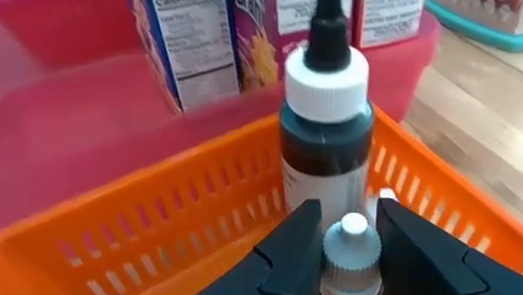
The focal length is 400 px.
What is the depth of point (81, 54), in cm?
29.2
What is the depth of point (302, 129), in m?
0.133
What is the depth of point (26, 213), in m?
0.150
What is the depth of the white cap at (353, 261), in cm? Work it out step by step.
True size ≈ 1.2 cm
Opposite edges: (325, 261), (378, 261)
Size in pixels = 378 − 325 = 53 px
Depth = focal length × true size / size in pixels = 400 × 1.2 / 53 = 9.1 cm
